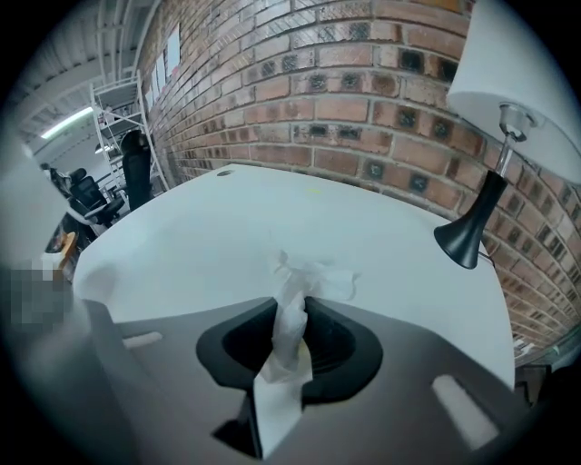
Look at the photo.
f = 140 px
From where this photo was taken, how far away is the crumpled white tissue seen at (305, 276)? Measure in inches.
It's 5.1 in away.
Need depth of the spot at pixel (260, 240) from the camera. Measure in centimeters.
17.4 cm, roughly.
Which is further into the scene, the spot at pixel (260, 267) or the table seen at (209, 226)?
The farther one is the table seen at (209, 226).
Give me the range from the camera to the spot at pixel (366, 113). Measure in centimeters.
Estimated at 20.3 cm.
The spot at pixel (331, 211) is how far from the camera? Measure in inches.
It's about 8.8 in away.
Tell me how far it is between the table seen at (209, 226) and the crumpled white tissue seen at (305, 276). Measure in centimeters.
Approximately 16.7 cm.
